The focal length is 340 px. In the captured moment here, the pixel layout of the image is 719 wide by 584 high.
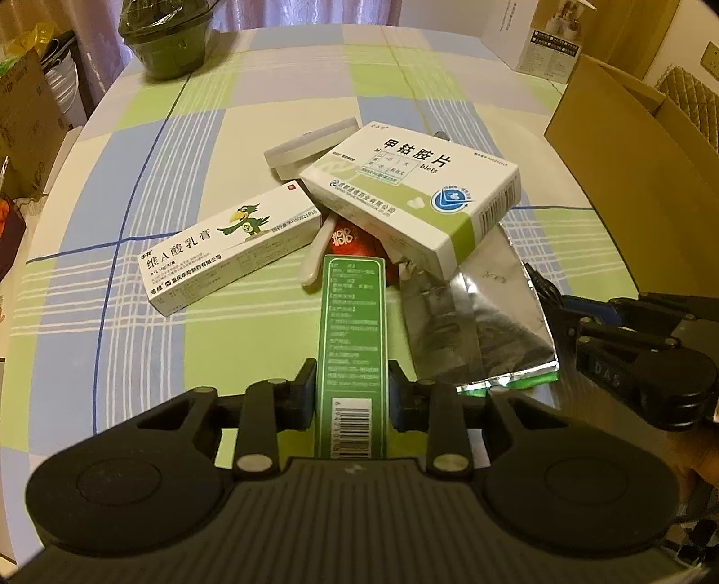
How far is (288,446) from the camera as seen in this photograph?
0.538 ft

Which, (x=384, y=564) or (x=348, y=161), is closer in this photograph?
(x=384, y=564)

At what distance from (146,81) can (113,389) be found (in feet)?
1.396

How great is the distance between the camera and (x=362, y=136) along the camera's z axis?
211 mm

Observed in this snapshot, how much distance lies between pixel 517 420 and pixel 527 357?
0.108 metres

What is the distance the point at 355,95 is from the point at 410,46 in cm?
21.4

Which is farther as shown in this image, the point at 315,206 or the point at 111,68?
the point at 111,68

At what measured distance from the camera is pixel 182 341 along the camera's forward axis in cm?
19.3

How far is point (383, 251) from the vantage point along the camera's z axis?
208mm

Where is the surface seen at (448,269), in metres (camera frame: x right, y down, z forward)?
(0.044, -0.008, 0.152)

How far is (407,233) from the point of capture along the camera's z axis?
149 millimetres

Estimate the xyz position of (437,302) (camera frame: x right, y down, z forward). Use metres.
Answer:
(0.044, 0.008, 0.175)

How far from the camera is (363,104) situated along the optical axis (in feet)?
1.069

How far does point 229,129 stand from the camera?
0.958ft

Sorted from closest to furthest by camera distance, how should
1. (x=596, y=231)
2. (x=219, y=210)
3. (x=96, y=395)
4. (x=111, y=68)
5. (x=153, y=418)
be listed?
1. (x=153, y=418)
2. (x=96, y=395)
3. (x=219, y=210)
4. (x=596, y=231)
5. (x=111, y=68)

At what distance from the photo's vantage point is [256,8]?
949 mm

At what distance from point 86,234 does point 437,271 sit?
287 mm

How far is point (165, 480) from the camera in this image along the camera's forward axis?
4.9 cm

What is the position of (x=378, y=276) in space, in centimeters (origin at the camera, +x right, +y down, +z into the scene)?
(1.1, -0.5, 15.6)

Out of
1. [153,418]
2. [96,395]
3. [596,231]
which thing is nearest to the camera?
[153,418]

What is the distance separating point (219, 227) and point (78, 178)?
0.225 m

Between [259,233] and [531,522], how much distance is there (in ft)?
0.663

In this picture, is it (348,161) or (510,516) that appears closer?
(510,516)
